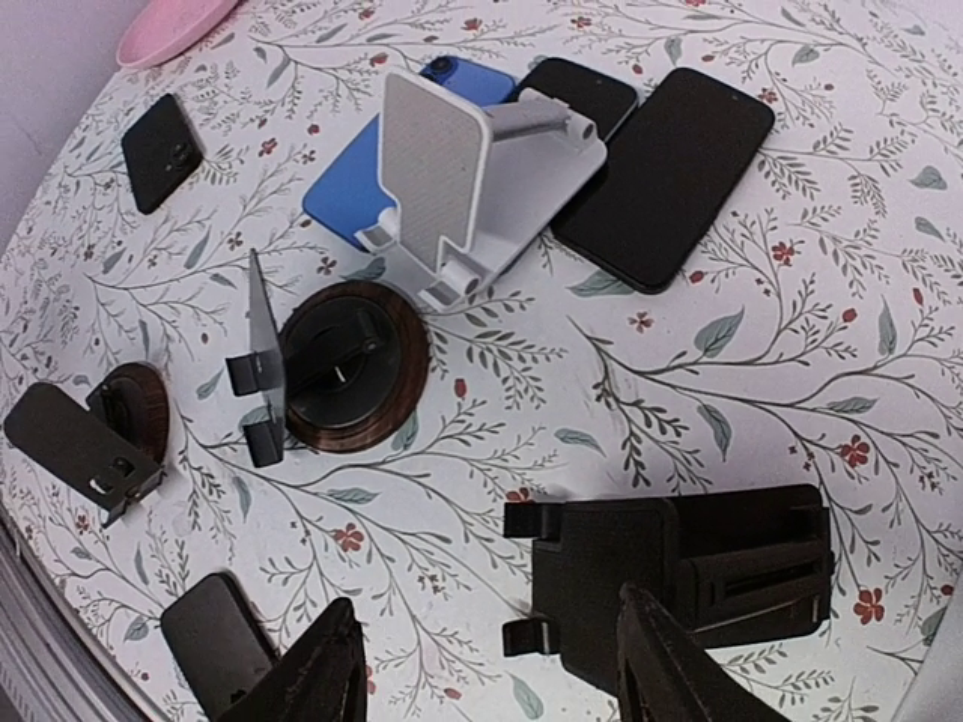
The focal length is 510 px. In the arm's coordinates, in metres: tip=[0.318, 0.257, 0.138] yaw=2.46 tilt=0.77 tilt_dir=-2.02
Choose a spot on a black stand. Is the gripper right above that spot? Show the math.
Black stand: pixel (738, 563)
Where the gripper would land: (547, 565)
Gap right in the picture: about 0.070 m
Gap up in the picture: about -0.002 m
Picture right, in the arm's axes = (cos(yaw), sin(yaw)) = (cos(2.46), sin(2.46)) = (-0.777, 0.630)
Picture up, in the arm's axes = (-sin(yaw), cos(yaw)) = (-0.630, -0.777)
Move = gap right * picture right + gap up * picture up = 0.070 * (-0.777, 0.630) + (-0.002) * (-0.630, -0.777) = (-0.053, 0.046) m
Goal = tip + move = (0.318, 0.257) + (-0.053, 0.046) = (0.265, 0.303) m
Distance to move = sqrt((-0.053)^2 + 0.046^2) = 0.070 m
Lined up (within 0.02 m)? 0.070 >= 0.02, so no
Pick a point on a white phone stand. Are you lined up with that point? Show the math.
White phone stand: pixel (476, 179)
Where the gripper would land: (547, 565)
Gap right in the picture: about -0.014 m
Gap up in the picture: about 0.142 m
Picture right, in the arm's axes = (cos(yaw), sin(yaw)) = (cos(2.46), sin(2.46)) = (-0.777, 0.630)
Picture up, in the arm's axes = (-sin(yaw), cos(yaw)) = (-0.630, -0.777)
Move = gap right * picture right + gap up * picture up = -0.014 * (-0.777, 0.630) + 0.142 * (-0.630, -0.777) = (-0.079, -0.119) m
Goal = tip + move = (0.318, 0.257) + (-0.079, -0.119) = (0.239, 0.138) m
Distance to move = sqrt((-0.079)^2 + (-0.119)^2) = 0.143 m
Lined up (within 0.02 m)? 0.143 >= 0.02, so no
